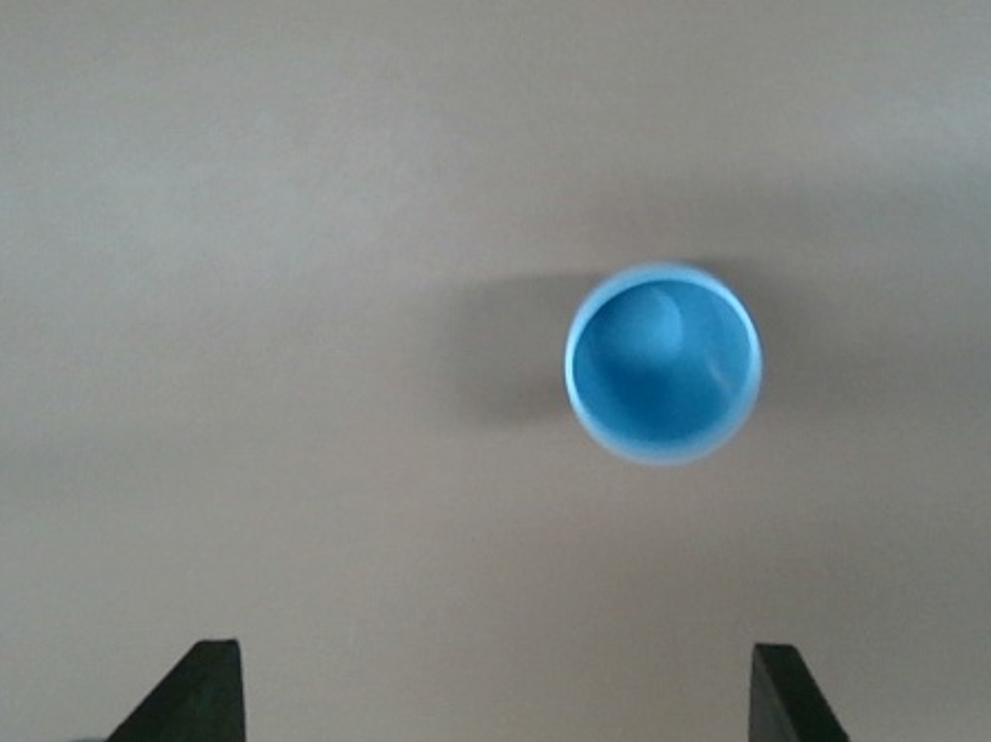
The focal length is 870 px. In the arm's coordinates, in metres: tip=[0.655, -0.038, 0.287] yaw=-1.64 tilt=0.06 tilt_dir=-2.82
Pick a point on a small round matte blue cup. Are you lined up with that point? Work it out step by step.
Small round matte blue cup: at (664, 346)
Where the gripper would land: (517, 406)
Gap right in the image ≈ 0.076 m
Gap up in the image ≈ 0.030 m
Image right, in the arm's axes = (cos(yaw), sin(yaw)) = (cos(-1.64), sin(-1.64)) = (-0.069, -0.998)
Image up, in the arm's axes = (-sin(yaw), cos(yaw)) = (0.998, -0.069)
Move = gap right * image right + gap up * image up = 0.076 * (-0.069, -0.998) + 0.030 * (0.998, -0.069) = (0.025, -0.078) m
Target = tip + move = (0.655, -0.038) + (0.025, -0.078) = (0.680, -0.116) m
Distance to move = sqrt(0.025^2 + (-0.078)^2) = 0.082 m
Lined up (within 0.02 m)? 0.082 >= 0.02, so no
